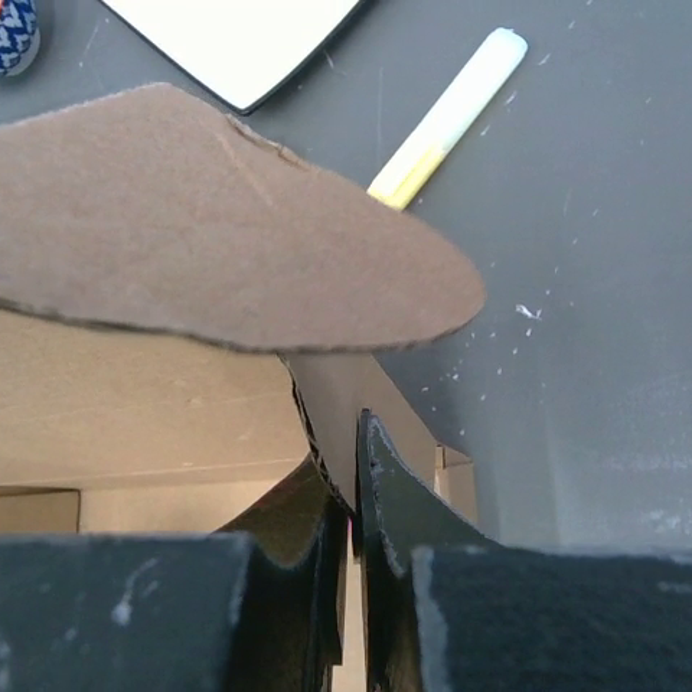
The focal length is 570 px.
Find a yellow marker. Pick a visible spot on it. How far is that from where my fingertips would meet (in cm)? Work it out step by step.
Where the fingertips would meet: pixel (356, 427), depth ≈ 14.9 cm
Yellow marker: pixel (417, 159), depth ≈ 30.8 cm
Forward = object depth - fingertip depth = 30.8 - 14.9 = 15.9 cm
Right of the fingertips ≈ 2.9 cm
Down from the fingertips ≈ -12.5 cm
Distance = √(forward² + right² + down²) = √(15.9² + 2.9² + (-12.5)²) = 20.4 cm
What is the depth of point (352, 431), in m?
0.129
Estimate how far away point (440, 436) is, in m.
0.294
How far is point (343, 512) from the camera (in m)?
0.086
